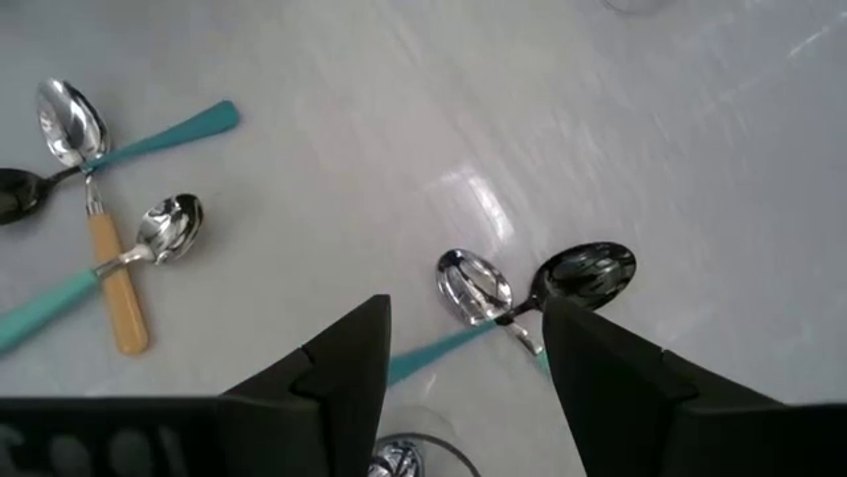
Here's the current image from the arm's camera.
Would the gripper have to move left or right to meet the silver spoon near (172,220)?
left
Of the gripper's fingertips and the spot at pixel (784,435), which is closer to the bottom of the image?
the spot at pixel (784,435)
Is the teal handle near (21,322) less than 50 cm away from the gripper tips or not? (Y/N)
Y
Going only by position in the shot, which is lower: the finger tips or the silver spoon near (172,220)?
the finger tips
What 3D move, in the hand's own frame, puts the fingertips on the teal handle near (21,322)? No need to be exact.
left 0.27 m / down 0.09 m / forward 0.14 m
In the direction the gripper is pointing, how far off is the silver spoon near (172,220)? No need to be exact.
0.16 m
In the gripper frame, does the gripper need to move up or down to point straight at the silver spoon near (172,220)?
down
